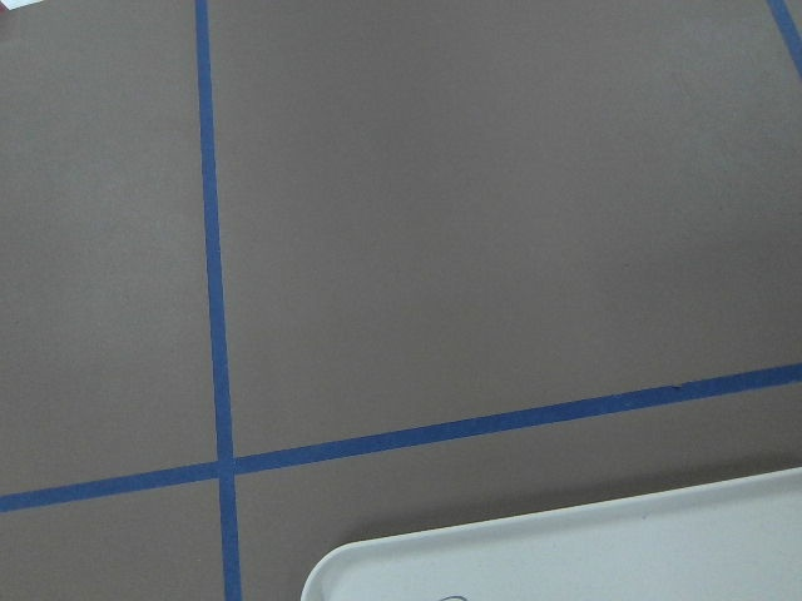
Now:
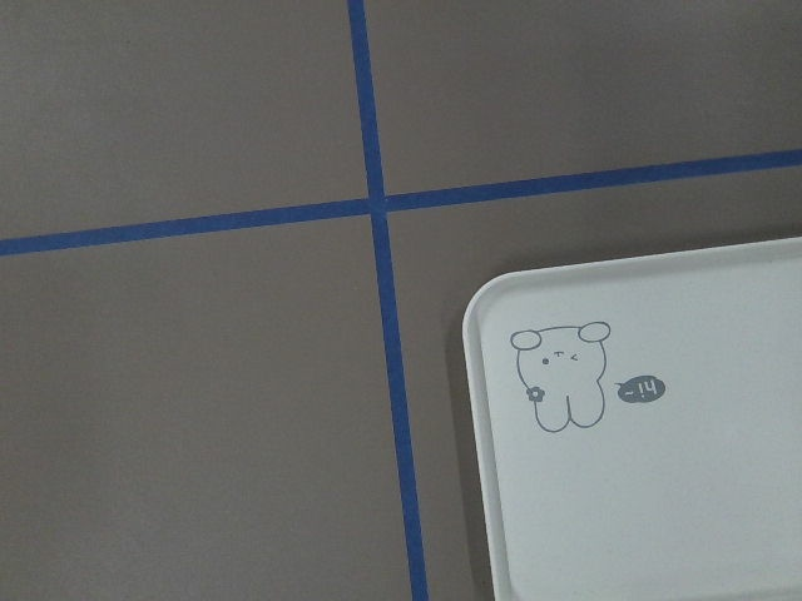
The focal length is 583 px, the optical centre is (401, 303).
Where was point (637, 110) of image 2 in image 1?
[482, 358]
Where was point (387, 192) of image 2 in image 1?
[236, 454]
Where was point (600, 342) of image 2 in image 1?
out of view
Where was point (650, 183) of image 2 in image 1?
[503, 433]
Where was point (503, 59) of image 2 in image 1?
[348, 317]
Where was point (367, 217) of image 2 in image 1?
[215, 481]
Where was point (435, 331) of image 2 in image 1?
out of view
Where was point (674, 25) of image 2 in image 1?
[513, 273]
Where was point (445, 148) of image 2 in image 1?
[293, 406]
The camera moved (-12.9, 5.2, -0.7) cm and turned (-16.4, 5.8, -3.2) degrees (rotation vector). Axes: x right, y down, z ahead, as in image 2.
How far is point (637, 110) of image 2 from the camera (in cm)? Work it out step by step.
In image 1: (482, 358)
Lens distortion: small
Without the rotation = (482, 358) rotated by (16.4, -5.8, 3.2) degrees = (424, 193)
Parallax in x = 424 - 637 = -213 px
Pixels from centre = 424 - 401 = 23 px
Depth = (focal length * move right - pixels from centre * move ahead) / parallax = (583 * (-12.9) - 23 * (-0.7)) / (-213) = (-7520.7 - (-16.1)) / (-213) = -7504.6 / (-213) = 35.2 cm
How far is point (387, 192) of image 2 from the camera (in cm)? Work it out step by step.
In image 1: (236, 454)
Lens distortion: small
Without the rotation = (236, 454) rotated by (16.4, -5.8, 3.2) degrees = (172, 275)
Parallax in x = 172 - 387 = -215 px
Pixels from centre = 172 - 401 = -229 px
Depth = (focal length * move right - pixels from centre * move ahead) / parallax = (583 * (-12.9) - (-229) * (-0.7)) / (-215) = (-7520.7 - 160.3) / (-215) = -7681 / (-215) = 35.7 cm
